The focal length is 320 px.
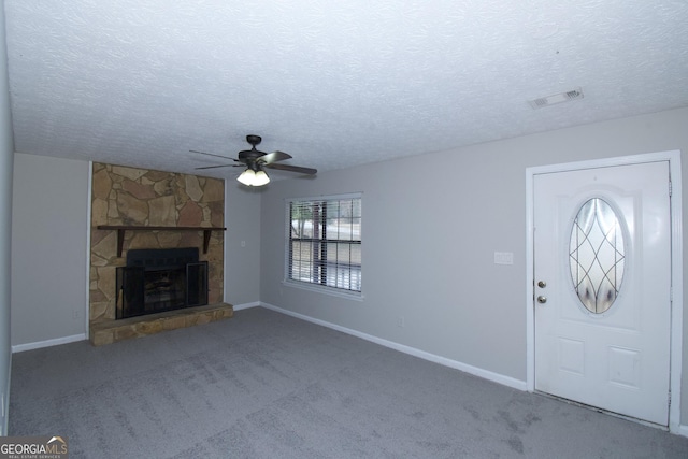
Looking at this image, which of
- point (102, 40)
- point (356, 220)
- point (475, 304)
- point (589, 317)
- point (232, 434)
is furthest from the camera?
point (356, 220)

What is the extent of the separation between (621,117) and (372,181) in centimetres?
260

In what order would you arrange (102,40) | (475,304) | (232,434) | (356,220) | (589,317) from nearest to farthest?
(102,40) < (232,434) < (589,317) < (475,304) < (356,220)

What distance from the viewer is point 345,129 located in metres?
2.89

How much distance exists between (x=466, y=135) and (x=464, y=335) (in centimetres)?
211

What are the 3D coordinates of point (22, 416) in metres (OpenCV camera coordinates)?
(-2.51, 1.46, 2.46)

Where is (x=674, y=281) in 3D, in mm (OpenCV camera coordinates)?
(2513, 392, 2396)

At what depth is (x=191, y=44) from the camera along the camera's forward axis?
5.20 feet

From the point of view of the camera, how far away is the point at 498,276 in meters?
3.22

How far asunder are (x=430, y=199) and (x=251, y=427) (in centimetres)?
288

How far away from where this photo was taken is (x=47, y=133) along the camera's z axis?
306 cm

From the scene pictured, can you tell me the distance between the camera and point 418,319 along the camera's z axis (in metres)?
3.83

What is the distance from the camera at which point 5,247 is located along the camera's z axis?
84.3 inches

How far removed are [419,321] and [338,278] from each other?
4.99ft

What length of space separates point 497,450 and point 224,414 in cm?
208

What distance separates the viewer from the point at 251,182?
9.63 ft

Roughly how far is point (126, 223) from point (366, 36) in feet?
15.1

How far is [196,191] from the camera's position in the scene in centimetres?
538

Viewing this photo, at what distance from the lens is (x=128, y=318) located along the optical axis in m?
4.57

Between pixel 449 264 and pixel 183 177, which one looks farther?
pixel 183 177

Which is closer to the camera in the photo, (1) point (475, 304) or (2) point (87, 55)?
(2) point (87, 55)

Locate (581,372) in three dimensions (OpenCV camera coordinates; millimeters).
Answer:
(2096, 1264, 2787)

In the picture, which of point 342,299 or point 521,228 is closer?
point 521,228
